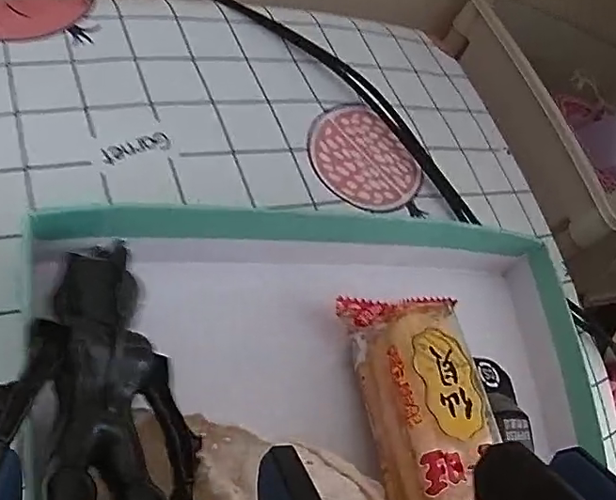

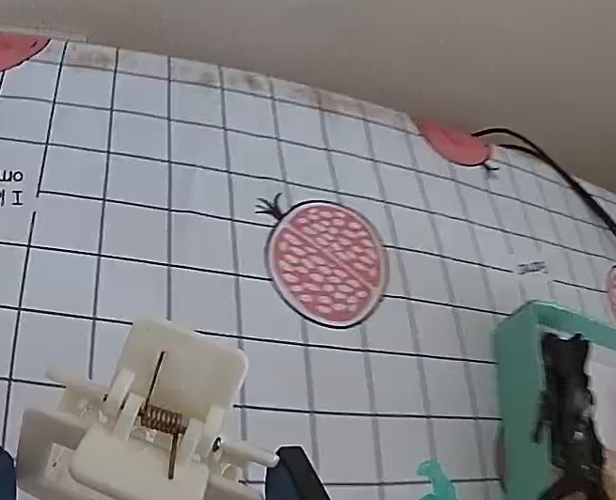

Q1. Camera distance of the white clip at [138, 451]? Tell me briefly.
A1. About 3.9 in from the camera.

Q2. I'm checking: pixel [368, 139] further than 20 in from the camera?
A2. Nope.

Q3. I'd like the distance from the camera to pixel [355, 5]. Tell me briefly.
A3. Maybe 14.9 in.

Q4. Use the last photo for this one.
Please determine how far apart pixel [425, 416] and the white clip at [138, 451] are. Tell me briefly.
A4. Roughly 6.9 in in a straight line.

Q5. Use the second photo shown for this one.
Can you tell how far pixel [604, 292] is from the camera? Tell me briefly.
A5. 14.5 in or so.

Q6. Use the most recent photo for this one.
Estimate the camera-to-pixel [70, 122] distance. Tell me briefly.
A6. I'd say 10.0 in.

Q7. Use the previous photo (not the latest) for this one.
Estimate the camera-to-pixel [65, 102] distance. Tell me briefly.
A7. It's about 8.7 in away.

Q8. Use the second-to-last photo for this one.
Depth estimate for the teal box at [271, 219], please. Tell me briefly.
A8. Roughly 8.2 in from the viewpoint.

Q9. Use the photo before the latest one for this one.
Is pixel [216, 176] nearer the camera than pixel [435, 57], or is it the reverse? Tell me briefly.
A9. Pixel [216, 176] is the nearer one.

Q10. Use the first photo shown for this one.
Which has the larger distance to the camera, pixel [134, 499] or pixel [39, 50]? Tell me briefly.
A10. Pixel [39, 50], it's more distant.

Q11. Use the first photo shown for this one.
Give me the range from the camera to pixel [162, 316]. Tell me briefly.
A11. The depth is 7.7 in.

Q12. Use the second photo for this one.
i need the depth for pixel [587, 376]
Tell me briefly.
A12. That's 10.0 in.

